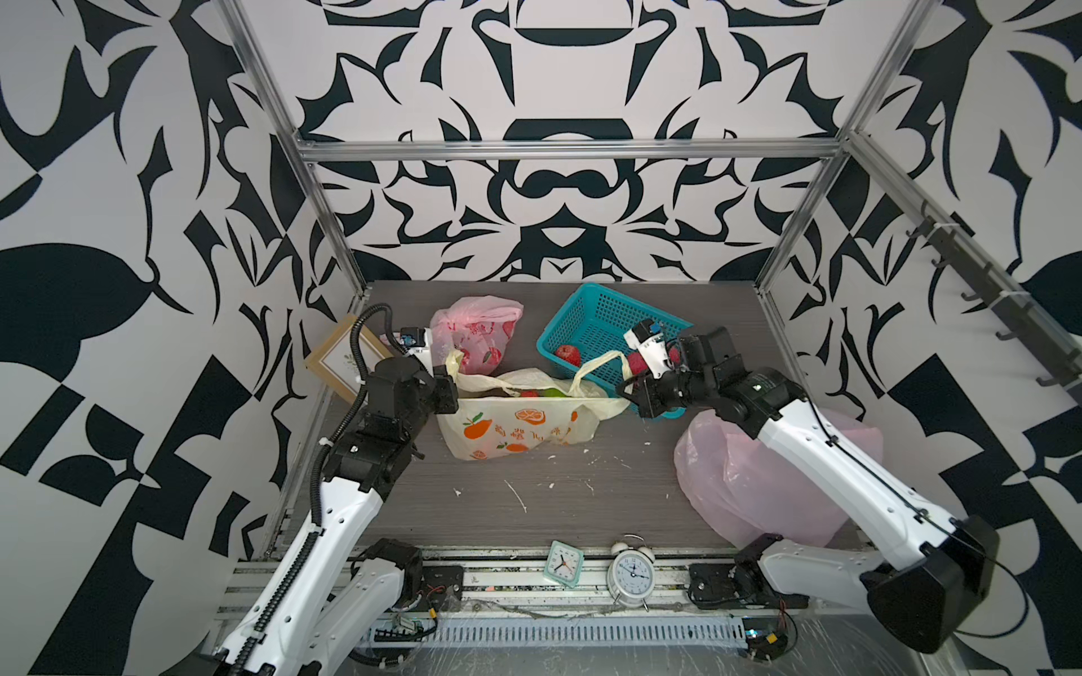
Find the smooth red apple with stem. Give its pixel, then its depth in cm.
(565, 352), 100.9 cm
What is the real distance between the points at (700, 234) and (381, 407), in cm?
95.2
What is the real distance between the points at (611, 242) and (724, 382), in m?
0.674
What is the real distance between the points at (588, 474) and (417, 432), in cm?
42.6
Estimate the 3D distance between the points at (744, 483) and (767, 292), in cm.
77.5
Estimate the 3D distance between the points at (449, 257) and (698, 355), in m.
0.806
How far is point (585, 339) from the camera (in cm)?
110.6
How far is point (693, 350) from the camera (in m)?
0.588
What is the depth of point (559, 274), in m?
1.253
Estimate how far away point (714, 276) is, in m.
1.252
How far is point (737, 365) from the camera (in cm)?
58.0
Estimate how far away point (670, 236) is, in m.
1.154
